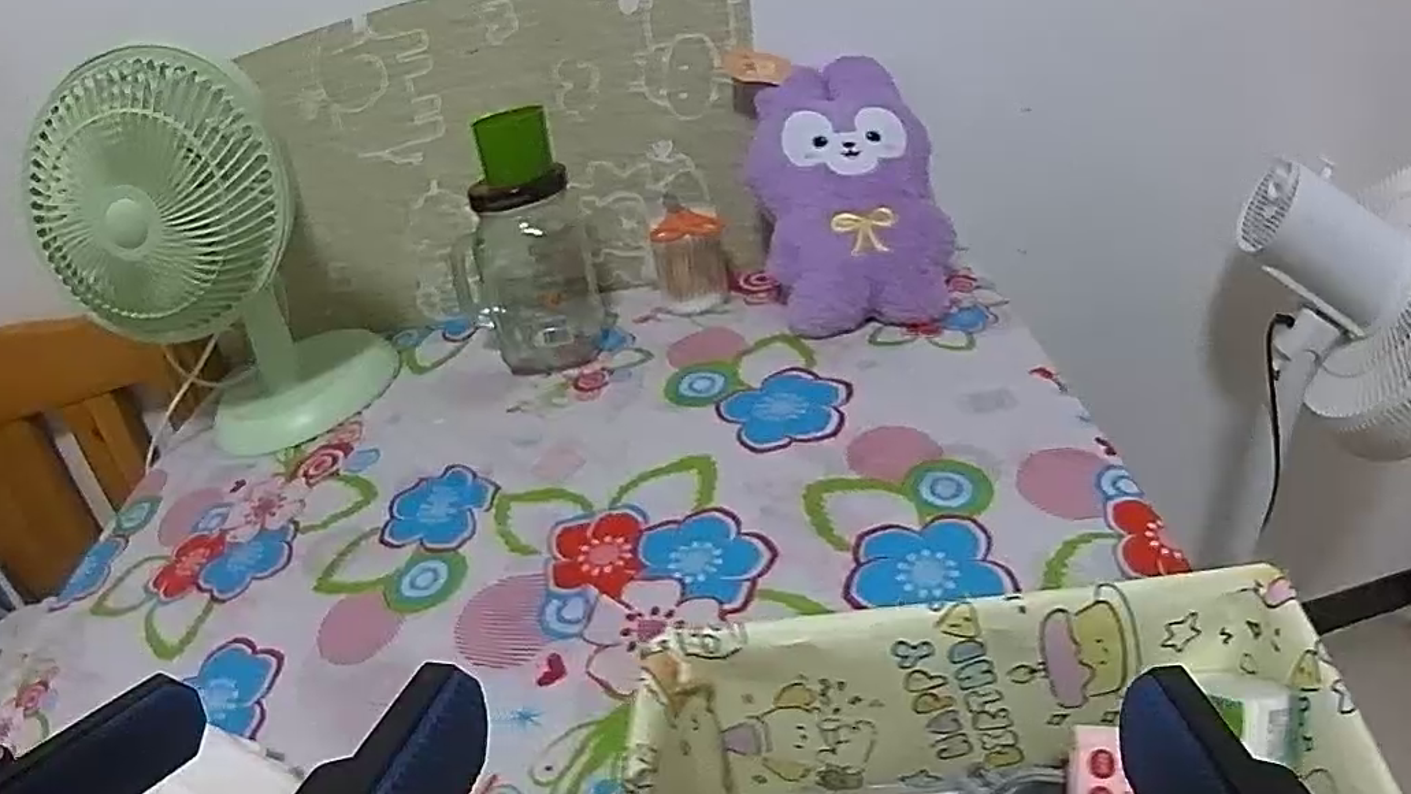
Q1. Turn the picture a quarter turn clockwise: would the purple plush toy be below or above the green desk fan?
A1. below

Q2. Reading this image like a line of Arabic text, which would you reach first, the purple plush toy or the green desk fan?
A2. the purple plush toy

